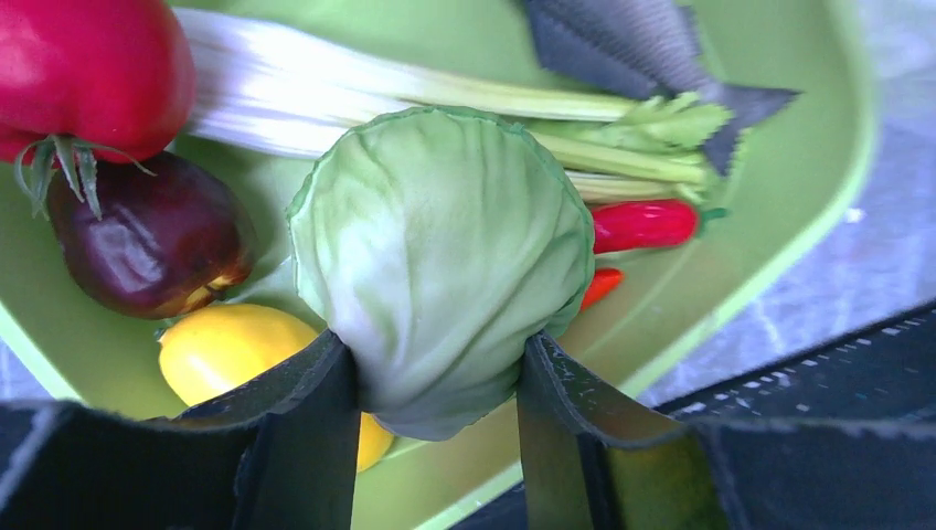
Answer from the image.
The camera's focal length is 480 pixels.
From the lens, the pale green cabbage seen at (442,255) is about 11.1 centimeters away.
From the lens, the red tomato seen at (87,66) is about 14.3 centimeters away.
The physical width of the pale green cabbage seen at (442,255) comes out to 7.3 centimeters.
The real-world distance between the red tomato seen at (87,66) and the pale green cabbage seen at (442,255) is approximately 12.8 centimeters.
